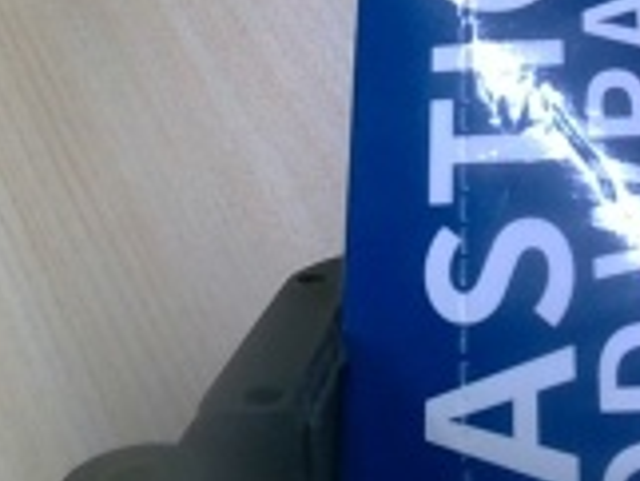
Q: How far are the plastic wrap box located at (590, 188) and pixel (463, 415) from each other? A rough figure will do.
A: approx. 2 centimetres
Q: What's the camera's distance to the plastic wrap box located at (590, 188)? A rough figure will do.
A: approx. 7 centimetres
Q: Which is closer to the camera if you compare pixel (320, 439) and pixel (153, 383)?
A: pixel (320, 439)
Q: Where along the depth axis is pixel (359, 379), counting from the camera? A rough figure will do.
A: approx. 7 centimetres
